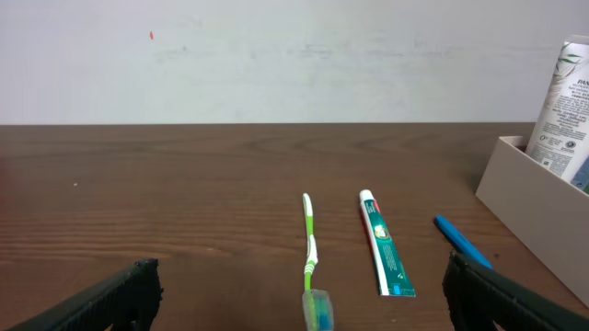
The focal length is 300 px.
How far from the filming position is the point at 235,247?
32.6 cm

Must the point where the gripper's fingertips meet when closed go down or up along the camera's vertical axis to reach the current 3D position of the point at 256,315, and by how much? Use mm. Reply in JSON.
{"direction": "down", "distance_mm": 96}

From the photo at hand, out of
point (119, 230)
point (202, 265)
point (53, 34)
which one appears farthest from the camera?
point (53, 34)

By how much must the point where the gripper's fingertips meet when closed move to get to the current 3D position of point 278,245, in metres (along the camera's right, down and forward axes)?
(-0.019, 0.054, 0.235)

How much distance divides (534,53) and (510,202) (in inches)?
16.04

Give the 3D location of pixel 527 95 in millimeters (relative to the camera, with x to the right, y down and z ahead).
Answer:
(490, -151, 626)

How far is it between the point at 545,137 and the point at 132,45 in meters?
0.624

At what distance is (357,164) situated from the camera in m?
0.488

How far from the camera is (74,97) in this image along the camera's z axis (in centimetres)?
56.3

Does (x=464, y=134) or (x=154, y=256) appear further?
(x=464, y=134)

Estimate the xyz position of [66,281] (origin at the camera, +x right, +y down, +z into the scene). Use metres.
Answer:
(-0.219, 0.110, 0.282)

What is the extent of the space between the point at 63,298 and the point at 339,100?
20.23 inches

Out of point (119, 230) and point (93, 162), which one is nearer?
point (119, 230)

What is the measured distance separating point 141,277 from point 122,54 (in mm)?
565

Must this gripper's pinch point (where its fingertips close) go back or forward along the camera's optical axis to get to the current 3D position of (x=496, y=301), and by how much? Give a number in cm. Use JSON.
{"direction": "back", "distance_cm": 2.8}

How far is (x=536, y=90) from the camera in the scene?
62.3cm

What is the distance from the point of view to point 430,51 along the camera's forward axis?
1.848ft

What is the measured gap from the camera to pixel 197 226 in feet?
1.158

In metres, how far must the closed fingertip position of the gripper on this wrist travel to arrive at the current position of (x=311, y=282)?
0.211

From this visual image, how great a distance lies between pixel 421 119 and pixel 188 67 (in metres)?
0.483

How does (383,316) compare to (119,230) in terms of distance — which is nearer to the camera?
(383,316)

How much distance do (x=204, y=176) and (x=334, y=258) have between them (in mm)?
234

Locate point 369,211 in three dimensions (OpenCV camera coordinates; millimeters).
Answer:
(86, 53, 355)

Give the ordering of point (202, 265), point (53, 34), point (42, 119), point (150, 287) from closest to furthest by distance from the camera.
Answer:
point (150, 287), point (202, 265), point (53, 34), point (42, 119)

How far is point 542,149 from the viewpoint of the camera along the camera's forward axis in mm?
333

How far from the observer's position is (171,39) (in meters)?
0.521

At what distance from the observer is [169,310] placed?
260 millimetres
